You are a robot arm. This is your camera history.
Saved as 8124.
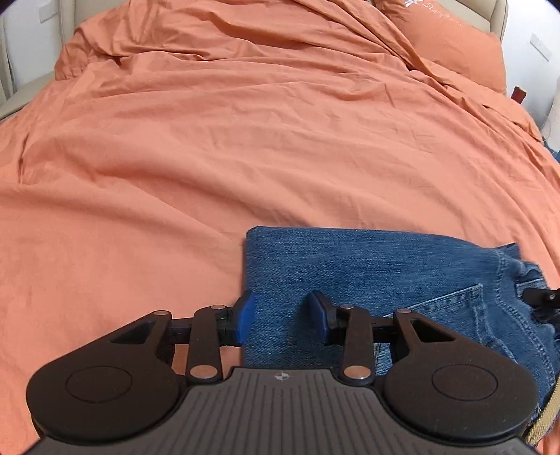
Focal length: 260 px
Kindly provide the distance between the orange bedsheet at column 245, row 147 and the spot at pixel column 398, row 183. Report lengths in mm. Close to 167 mm.
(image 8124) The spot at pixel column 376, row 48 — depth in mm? It's about 519 mm away.
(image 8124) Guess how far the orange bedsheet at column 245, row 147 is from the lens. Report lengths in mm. Roughly 252 mm.
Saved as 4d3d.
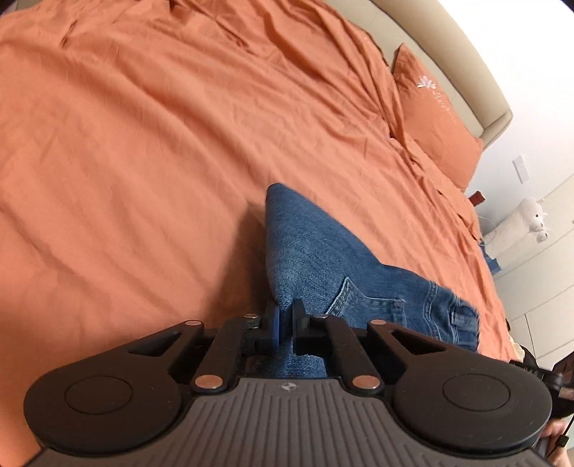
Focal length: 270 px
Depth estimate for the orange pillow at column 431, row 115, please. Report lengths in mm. About 866 mm.
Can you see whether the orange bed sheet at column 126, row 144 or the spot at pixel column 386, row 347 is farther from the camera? Farther: the orange bed sheet at column 126, row 144
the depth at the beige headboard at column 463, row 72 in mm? About 895 mm.
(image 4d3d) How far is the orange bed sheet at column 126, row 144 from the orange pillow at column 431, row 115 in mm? Just about 1052 mm.
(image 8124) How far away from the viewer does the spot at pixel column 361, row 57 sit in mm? It's 497 mm away.
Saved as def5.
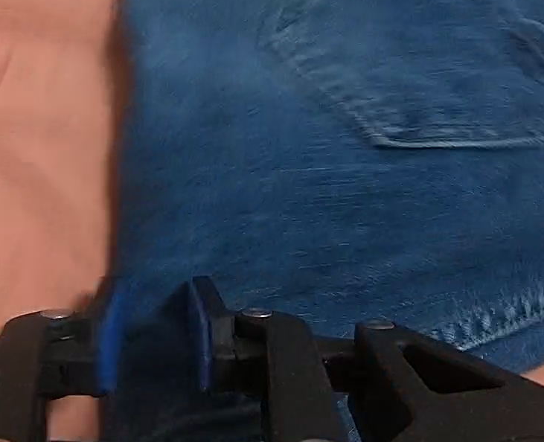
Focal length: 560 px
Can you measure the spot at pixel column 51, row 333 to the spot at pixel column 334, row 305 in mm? About 78 mm, straight-line.
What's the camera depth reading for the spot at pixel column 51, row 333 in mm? 96 mm or so.
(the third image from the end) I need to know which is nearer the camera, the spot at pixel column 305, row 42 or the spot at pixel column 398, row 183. The spot at pixel column 398, row 183, it seems.
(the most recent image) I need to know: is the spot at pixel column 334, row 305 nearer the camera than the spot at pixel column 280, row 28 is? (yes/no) yes
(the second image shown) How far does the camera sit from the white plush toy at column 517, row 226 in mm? 1304 mm, roughly.
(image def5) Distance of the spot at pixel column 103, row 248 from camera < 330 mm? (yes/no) yes
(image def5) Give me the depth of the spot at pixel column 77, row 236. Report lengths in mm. About 156 mm from the camera.
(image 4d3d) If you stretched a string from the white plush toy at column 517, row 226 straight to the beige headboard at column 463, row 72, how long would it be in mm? Best guess: 1065 mm.
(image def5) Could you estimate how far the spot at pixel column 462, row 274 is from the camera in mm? It's 161 mm away.
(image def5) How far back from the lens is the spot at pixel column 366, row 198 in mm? Close to 163 mm.
